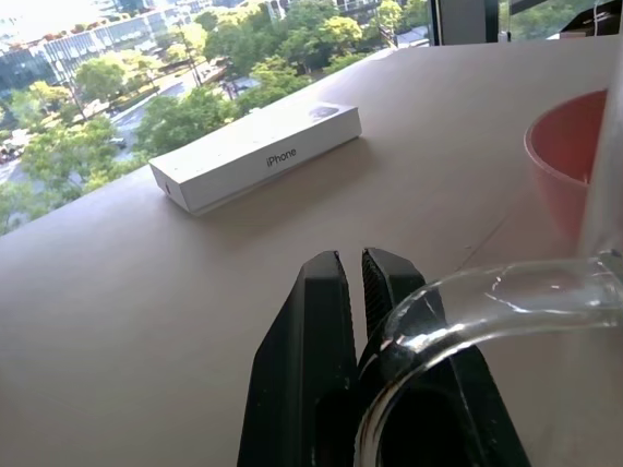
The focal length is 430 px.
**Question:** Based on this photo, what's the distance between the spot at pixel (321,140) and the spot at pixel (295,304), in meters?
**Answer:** roughly 0.323 m

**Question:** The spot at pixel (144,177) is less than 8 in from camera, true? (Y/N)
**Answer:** N

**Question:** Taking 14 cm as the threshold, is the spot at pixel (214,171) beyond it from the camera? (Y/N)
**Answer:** Y

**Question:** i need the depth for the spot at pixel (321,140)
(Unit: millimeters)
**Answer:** It's about 383 mm away.

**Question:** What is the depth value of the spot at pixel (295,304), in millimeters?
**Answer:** About 74 mm.

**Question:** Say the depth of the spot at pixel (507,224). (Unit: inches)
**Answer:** I'd estimate 9.1 in.

